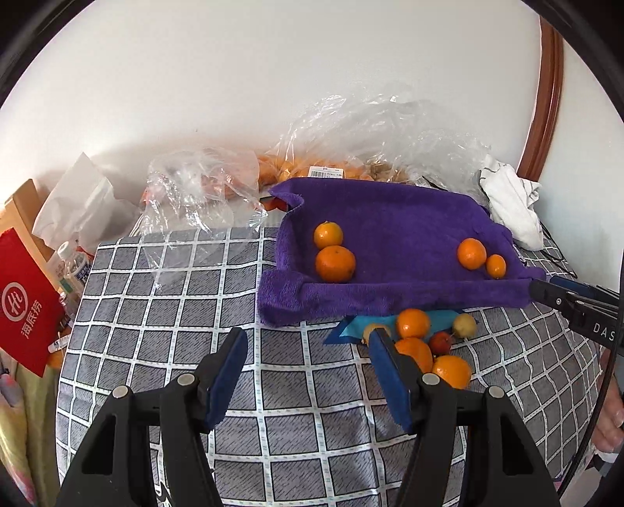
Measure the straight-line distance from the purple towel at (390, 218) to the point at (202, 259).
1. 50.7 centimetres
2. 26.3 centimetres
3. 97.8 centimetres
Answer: 2
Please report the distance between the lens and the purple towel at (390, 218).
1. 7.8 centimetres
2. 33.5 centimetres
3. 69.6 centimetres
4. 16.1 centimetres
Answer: 2
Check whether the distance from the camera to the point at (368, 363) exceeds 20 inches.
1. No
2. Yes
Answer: 1
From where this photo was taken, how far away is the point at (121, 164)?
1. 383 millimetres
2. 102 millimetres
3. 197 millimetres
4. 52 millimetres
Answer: 1
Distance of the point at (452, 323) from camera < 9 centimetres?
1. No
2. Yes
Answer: 1
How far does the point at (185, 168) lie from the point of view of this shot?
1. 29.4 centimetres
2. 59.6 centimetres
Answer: 1
